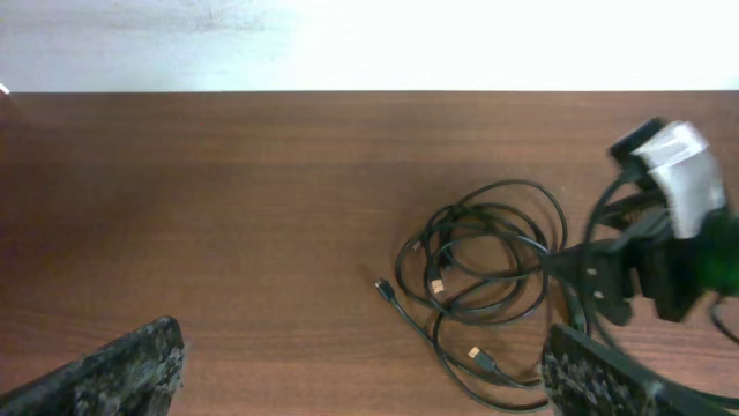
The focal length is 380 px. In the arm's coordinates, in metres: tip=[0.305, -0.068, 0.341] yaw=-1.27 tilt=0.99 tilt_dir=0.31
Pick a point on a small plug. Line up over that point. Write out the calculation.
Small plug: at (483, 359)
Spot straight below the gripper: (374, 409)
Gap right in the image ≈ 0.121 m
Gap up in the image ≈ 0.050 m
Image right, in the arm's axes = (cos(yaw), sin(yaw)) = (cos(-1.27), sin(-1.27)) = (0.296, -0.955)
Image up, in the arm's axes = (-sin(yaw), cos(yaw)) = (0.955, 0.296)
Move = gap right * image right + gap up * image up = 0.121 * (0.296, -0.955) + 0.050 * (0.955, 0.296) = (0.084, -0.101) m
Goal = tip + move = (0.305, -0.068) + (0.084, -0.101) = (0.389, -0.169) m
Length of the move = sqrt(0.084^2 + (-0.101)^2) = 0.131 m
Lined up already (within 0.02 m)? 0.131 >= 0.02, so no
